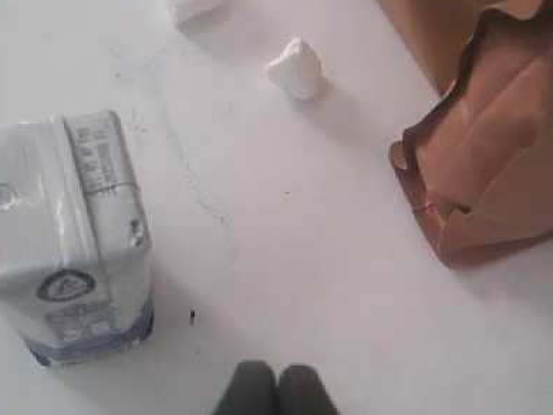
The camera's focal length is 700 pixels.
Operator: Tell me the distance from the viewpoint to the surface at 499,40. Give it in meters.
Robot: 0.21
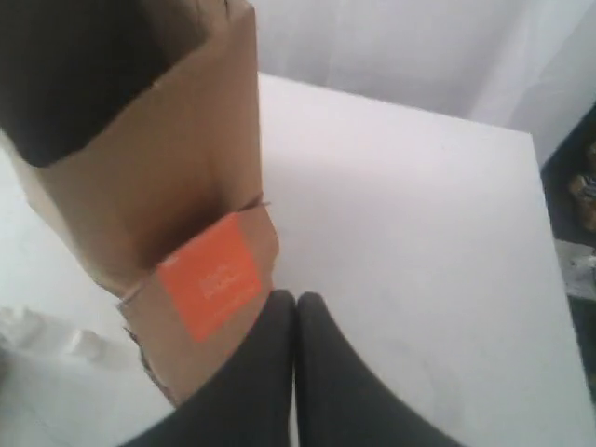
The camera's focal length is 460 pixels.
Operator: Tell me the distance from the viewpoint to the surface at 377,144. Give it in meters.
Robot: 0.61
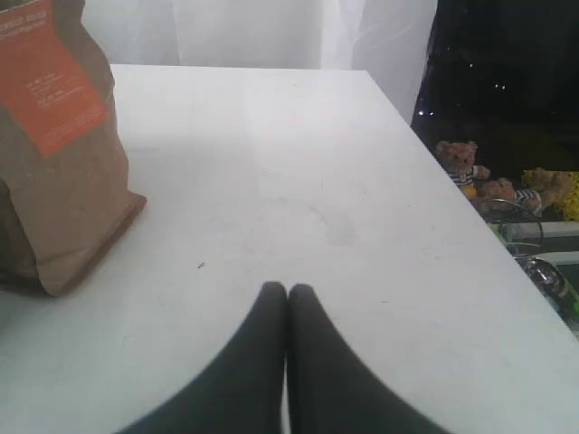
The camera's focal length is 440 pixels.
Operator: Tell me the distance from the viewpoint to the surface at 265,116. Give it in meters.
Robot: 0.56
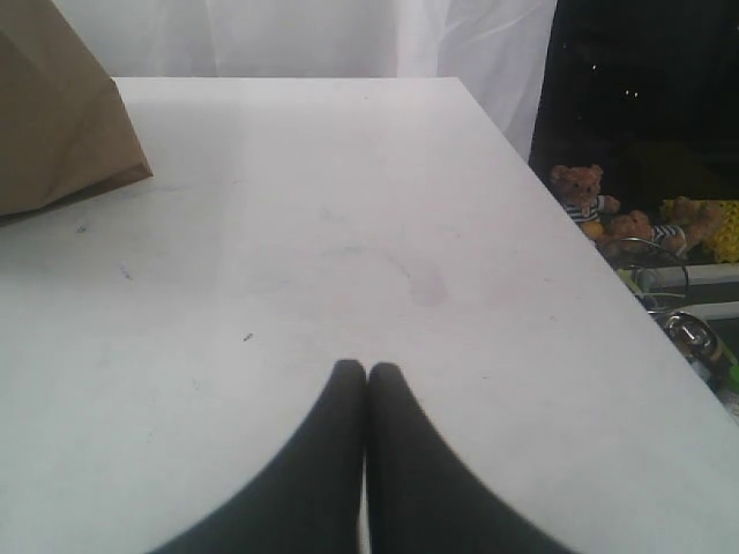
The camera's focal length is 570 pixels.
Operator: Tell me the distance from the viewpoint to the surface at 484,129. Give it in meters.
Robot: 0.57
